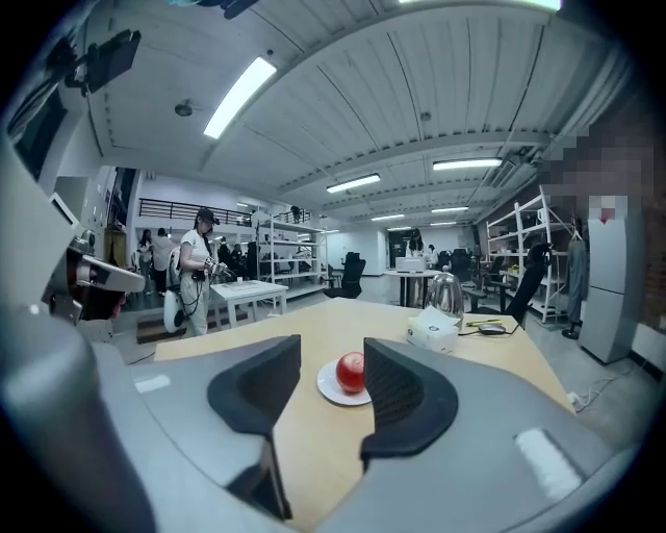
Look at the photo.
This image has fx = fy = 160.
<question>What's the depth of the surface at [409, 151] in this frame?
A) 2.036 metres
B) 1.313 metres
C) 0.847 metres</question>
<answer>A</answer>
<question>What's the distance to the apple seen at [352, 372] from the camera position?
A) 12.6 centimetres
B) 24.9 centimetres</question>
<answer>B</answer>
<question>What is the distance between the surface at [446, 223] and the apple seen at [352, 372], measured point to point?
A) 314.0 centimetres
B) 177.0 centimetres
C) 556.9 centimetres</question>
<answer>C</answer>
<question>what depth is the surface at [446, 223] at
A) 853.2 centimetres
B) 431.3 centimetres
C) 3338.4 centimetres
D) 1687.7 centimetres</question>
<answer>B</answer>
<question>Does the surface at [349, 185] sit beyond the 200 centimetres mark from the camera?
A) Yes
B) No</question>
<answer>A</answer>
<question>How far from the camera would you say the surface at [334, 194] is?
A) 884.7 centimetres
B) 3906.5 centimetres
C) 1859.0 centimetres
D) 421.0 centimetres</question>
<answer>D</answer>
